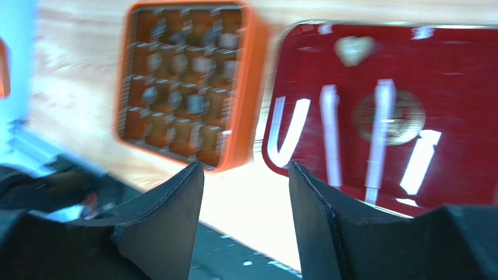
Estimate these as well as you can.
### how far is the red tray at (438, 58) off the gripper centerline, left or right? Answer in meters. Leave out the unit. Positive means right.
+0.174

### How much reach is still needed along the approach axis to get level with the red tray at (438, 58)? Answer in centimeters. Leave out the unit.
11.7

